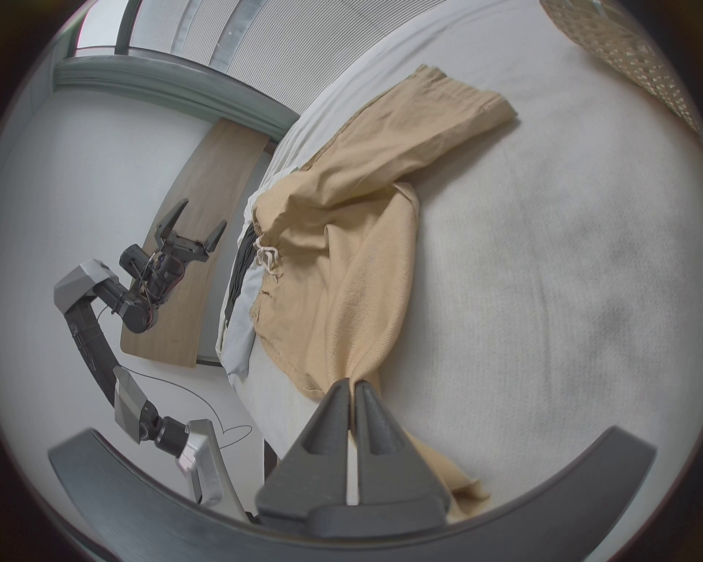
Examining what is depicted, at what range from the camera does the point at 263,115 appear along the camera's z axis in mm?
903

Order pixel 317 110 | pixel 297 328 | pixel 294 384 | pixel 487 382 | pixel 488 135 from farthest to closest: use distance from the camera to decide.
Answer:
pixel 317 110 > pixel 297 328 > pixel 294 384 > pixel 488 135 > pixel 487 382

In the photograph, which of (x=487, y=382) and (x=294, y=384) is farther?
(x=294, y=384)

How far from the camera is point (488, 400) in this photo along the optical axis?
7.8 centimetres

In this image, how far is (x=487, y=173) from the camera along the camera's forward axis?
4.14 inches

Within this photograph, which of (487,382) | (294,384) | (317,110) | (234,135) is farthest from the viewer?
(234,135)

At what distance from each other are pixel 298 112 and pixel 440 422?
5.044 feet

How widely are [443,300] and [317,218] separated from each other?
6.38 inches

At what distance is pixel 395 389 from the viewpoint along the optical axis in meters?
0.123

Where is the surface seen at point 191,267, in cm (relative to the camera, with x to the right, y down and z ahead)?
(-77.5, -7.1, 75.0)

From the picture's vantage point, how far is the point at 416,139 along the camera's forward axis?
0.423 feet

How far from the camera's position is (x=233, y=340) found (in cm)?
41.5

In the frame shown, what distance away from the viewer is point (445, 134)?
0.112 meters

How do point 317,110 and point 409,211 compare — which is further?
point 317,110

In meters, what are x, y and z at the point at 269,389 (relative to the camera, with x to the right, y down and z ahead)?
(-0.135, 0.176, 0.271)

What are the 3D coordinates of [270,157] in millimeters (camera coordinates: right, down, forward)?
(-565, -867, 1115)

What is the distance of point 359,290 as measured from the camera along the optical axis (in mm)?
122

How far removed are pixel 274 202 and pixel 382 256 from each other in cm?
23.7

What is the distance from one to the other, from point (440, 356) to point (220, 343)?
0.851 metres

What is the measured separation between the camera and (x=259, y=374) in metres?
0.314

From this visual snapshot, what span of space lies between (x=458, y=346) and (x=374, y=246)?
0.276ft

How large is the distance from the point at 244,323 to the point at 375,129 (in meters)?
0.466

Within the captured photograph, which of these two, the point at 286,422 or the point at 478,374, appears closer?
the point at 478,374
